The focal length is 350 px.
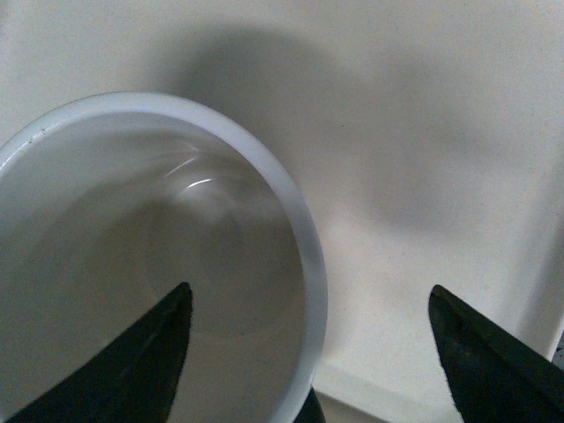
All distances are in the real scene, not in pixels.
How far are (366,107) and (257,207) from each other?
0.066 meters

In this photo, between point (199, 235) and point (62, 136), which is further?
point (199, 235)

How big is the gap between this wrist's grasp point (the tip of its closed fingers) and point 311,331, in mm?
28

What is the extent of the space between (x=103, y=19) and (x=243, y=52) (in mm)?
76

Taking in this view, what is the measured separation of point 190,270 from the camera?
0.159 metres

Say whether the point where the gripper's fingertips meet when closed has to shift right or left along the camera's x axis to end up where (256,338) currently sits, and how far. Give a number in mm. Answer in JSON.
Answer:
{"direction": "left", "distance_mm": 19}

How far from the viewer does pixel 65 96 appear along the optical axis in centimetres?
17.5

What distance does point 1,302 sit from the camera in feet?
0.283

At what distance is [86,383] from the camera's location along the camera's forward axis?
0.062 m

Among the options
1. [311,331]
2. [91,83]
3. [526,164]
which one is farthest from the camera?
[91,83]

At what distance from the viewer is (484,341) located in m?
0.076

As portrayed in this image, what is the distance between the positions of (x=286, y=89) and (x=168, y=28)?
0.220 ft

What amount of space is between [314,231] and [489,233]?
0.359ft

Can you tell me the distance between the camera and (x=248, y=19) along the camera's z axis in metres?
0.165

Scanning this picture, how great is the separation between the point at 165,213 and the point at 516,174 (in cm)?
15.5

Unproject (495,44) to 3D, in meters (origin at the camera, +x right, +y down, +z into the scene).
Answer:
(0.092, -0.074, 0.150)

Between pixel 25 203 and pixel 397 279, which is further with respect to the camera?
pixel 397 279

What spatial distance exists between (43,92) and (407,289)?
0.661 ft

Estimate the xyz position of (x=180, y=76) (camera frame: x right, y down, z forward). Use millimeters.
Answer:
(-49, -67, 167)

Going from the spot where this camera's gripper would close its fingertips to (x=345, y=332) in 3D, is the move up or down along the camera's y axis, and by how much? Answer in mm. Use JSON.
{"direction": "down", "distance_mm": 28}

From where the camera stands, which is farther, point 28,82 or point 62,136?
point 28,82

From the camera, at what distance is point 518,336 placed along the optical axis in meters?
0.143

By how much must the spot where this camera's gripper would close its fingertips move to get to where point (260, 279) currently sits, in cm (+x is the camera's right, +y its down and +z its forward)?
(-1.8, 0.6, 5.5)

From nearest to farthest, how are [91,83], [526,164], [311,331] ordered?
1. [311,331]
2. [526,164]
3. [91,83]

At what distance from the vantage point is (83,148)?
0.299 ft

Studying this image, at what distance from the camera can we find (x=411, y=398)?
147 mm

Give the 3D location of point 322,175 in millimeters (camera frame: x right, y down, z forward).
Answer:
(18, -18, 156)
